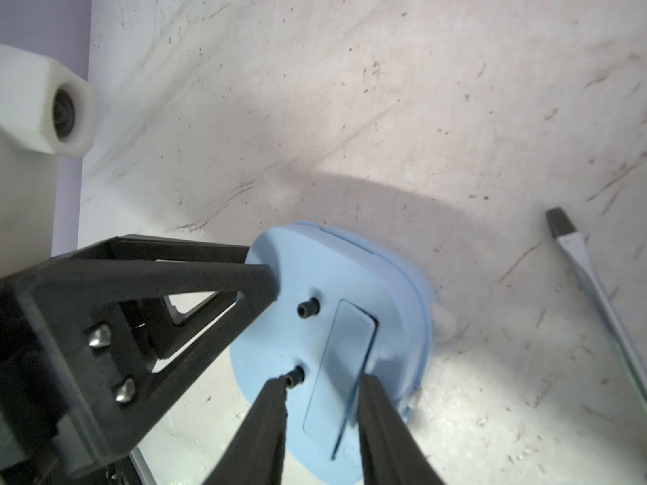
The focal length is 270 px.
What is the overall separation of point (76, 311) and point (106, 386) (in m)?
0.026

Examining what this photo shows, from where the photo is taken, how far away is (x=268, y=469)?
6.8 cm

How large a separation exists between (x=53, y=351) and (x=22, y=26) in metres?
0.571

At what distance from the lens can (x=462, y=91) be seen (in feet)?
0.368

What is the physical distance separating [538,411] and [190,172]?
0.877ft

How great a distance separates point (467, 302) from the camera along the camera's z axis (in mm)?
114

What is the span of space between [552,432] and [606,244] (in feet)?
0.209

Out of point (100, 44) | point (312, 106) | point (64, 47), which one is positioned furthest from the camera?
point (64, 47)

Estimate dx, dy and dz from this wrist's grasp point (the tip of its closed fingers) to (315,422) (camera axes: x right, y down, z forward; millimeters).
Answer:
(-2, 18, 14)

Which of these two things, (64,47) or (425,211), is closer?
(425,211)

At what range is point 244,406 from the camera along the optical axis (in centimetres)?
20.3

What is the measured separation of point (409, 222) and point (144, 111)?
321 millimetres

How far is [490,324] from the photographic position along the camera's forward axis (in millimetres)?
110

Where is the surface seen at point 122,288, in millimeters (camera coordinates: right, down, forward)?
(-68, 14, 91)

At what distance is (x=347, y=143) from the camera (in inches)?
5.67

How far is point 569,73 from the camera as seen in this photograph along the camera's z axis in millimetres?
93

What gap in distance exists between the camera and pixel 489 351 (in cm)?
11.0

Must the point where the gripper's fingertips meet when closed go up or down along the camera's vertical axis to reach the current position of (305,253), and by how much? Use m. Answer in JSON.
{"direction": "up", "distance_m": 0.045}

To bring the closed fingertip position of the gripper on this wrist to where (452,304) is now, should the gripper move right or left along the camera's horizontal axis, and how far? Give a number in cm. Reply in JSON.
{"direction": "right", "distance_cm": 5.6}

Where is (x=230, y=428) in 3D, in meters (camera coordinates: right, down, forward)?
(-0.072, 0.135, 0.213)

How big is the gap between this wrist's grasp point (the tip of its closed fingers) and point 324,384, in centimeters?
1.2

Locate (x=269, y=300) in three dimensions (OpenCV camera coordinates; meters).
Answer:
(-0.024, 0.024, 0.120)

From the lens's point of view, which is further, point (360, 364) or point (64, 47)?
point (64, 47)

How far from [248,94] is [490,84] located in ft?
0.497

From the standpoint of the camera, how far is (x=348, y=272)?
10.2cm

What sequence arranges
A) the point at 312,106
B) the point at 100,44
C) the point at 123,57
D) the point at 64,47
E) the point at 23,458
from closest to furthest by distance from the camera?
the point at 23,458 < the point at 312,106 < the point at 123,57 < the point at 100,44 < the point at 64,47

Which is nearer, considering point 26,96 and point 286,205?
point 26,96
